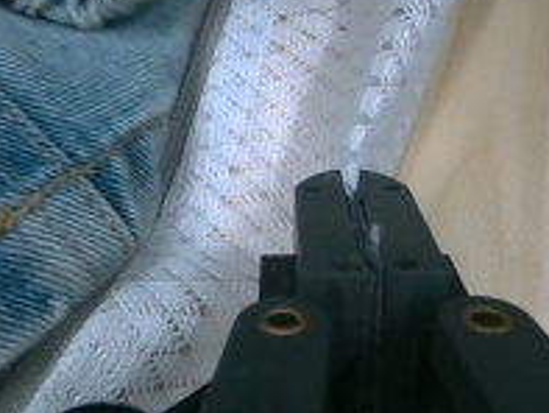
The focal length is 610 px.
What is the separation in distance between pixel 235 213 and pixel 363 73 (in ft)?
0.103

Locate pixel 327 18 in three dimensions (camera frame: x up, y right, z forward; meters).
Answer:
(0.035, 0.010, 0.111)

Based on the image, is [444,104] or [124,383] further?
[444,104]

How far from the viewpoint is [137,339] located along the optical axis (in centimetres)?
8.9

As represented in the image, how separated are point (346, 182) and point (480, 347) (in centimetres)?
3.7

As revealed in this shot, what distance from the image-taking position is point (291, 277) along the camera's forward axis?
0.082 m

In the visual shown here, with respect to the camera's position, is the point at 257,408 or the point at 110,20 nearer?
the point at 257,408

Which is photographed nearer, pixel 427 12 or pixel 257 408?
pixel 257 408

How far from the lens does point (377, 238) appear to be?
0.081 metres

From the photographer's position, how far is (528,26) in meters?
0.127

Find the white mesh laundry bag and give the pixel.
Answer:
(266,110)

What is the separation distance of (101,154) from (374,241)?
0.162ft

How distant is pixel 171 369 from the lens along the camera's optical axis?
0.088 meters

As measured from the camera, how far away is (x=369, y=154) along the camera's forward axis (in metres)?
0.096

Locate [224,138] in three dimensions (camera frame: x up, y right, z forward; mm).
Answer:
(12, -8, 104)

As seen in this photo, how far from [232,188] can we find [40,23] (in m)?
0.048

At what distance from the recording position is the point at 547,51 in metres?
0.125

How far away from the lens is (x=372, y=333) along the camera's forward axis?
77mm
